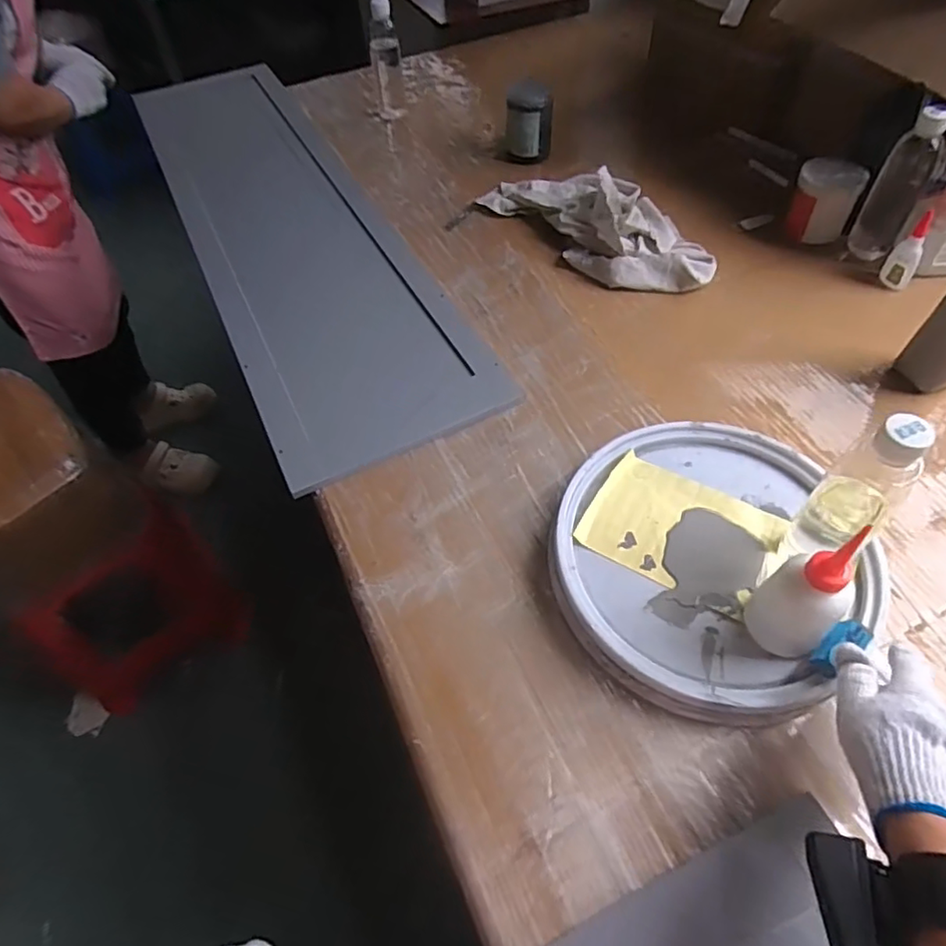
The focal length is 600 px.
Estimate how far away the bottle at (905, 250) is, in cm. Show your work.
Edge pixels: (934, 210), (883, 286)
True size ~ 12.2 cm
Size in the image = sqrt((934 - 883)**2 + (286 - 210)**2) = 92 px
Depth = focal length * true size / size in the image = 600 * 12.2 / 92 = 79.6 cm
